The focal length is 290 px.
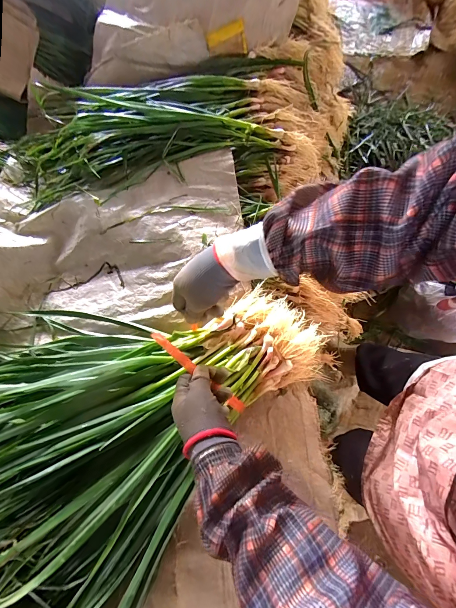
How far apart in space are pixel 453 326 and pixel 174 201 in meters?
1.004

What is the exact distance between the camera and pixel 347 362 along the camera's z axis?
3.314ft

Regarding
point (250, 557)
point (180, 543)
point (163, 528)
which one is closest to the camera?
point (250, 557)

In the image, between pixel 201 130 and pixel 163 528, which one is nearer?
pixel 163 528

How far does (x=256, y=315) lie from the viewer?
0.500 metres

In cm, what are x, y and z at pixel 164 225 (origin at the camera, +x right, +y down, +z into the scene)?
(-12.6, -15.5, 57.7)

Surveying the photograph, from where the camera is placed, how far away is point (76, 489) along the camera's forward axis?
41.3cm

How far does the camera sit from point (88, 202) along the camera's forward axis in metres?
0.590

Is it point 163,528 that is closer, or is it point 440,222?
point 440,222

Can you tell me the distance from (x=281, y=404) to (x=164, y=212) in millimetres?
440

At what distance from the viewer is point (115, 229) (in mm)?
580

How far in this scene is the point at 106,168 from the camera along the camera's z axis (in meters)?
0.605

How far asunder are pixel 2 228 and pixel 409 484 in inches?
35.72

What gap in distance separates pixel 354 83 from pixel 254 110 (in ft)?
4.302

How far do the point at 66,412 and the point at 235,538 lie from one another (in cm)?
29.6

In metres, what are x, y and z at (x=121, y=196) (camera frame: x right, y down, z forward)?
(-0.216, -0.218, 0.594)

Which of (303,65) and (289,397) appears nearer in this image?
(289,397)

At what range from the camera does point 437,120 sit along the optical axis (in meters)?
1.373

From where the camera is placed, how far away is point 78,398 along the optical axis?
434 mm

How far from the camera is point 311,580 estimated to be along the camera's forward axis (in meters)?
0.234

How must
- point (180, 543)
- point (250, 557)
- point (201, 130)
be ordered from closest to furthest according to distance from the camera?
1. point (250, 557)
2. point (180, 543)
3. point (201, 130)

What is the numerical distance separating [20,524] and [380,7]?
2694mm

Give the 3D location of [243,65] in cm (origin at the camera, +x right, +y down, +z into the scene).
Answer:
(3.8, -56.0, 68.6)
